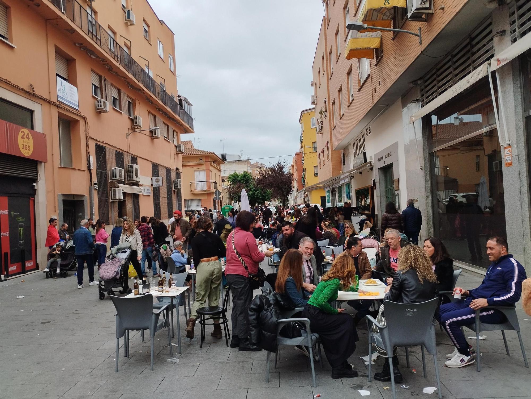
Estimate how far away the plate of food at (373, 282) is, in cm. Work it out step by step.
Opposite edges: (359, 283), (384, 284)
Real span ≈ 35.2 cm
Apparent span = √((384 − 359)² + (284 − 283)²) = 25 px
Focal length ≈ 410 px
Depth = focal length × real span ÷ apparent span = 410 × 35.2 ÷ 25 = 577.3 cm
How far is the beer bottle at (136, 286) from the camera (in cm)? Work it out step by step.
Opposite edges: (135, 278), (136, 295)
Real span ≈ 24.6 cm
Apparent span = √((136 − 135)² + (295 − 278)²) = 17 px
Depth = focal length × real span ÷ apparent span = 410 × 24.6 ÷ 17 = 593.3 cm
